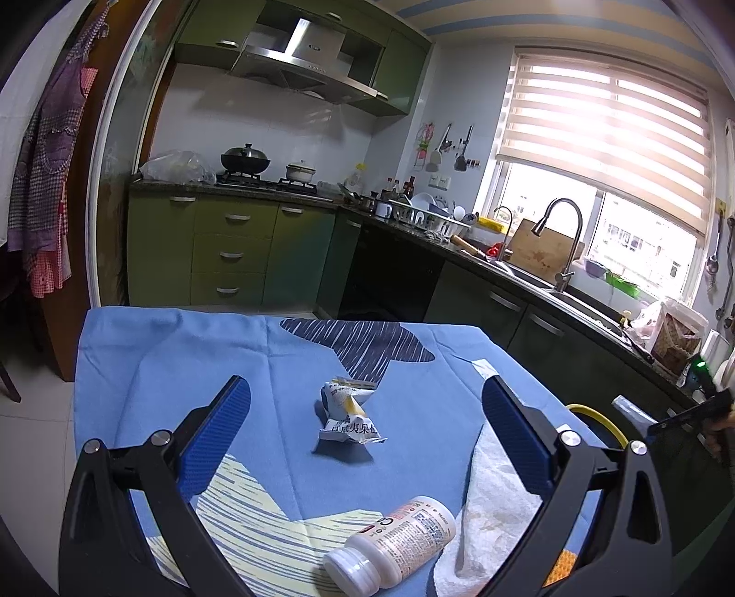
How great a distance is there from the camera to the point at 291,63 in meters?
1.16

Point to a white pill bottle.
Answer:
(391,547)

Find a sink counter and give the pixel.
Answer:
[528,276]

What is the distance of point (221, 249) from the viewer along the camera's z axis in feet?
4.65

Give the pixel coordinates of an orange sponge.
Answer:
(561,565)

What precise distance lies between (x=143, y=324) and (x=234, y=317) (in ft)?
0.40

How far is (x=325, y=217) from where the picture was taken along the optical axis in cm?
171.6

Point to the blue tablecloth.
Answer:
[184, 368]

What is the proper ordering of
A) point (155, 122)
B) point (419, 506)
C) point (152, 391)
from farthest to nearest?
1. point (155, 122)
2. point (152, 391)
3. point (419, 506)

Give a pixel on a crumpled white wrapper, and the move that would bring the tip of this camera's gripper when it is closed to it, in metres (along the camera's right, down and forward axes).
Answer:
(347, 413), offset (-0.014, 0.062, 0.098)

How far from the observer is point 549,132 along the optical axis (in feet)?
3.90

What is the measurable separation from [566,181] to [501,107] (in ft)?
2.10

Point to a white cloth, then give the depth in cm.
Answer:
[496,510], 16.8 cm

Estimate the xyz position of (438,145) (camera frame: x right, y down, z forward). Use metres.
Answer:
(0.528, -1.111, 1.757)

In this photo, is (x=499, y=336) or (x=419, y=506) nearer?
(x=419, y=506)

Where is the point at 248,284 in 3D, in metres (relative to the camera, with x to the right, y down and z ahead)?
(-0.704, -0.101, 1.621)

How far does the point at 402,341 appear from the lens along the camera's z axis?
0.42m

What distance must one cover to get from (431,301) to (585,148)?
127.4 cm

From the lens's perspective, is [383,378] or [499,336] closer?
[383,378]

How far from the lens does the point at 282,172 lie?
1.89m

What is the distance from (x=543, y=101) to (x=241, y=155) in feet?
6.18

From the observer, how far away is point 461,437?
275 mm

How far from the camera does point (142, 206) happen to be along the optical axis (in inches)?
40.99
